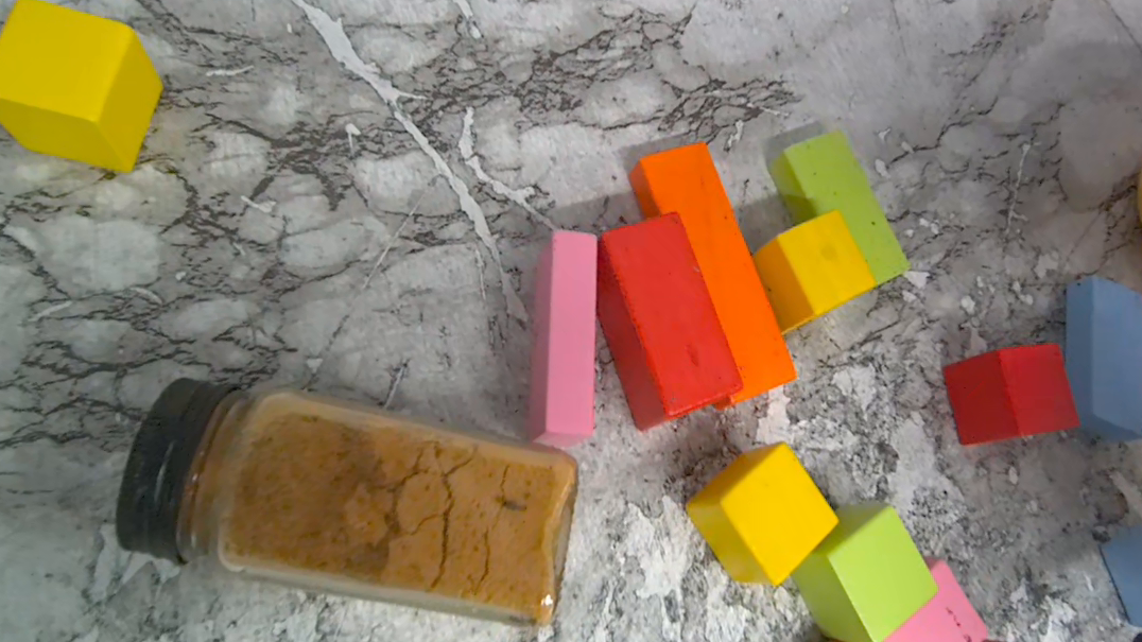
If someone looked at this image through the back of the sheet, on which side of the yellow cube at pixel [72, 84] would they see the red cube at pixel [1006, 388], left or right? Left
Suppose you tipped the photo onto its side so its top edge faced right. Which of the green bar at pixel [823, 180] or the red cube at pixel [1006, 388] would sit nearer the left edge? The red cube
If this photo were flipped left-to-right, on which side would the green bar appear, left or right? Left
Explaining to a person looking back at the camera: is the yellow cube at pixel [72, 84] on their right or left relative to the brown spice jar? Right
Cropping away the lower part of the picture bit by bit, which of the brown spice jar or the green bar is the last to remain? The green bar
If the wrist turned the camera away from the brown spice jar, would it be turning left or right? Right
